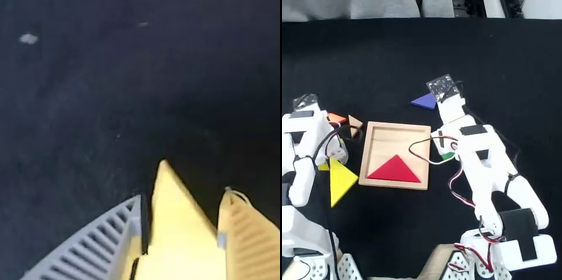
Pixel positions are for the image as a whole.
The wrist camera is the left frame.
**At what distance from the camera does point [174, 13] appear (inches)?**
Its depth is about 3.1 inches.

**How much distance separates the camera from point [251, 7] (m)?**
The depth is 0.076 meters.

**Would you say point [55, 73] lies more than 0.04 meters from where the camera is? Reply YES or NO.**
YES.

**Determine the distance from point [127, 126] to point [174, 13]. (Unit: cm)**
2.9 centimeters

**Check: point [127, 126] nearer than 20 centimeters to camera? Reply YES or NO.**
YES.

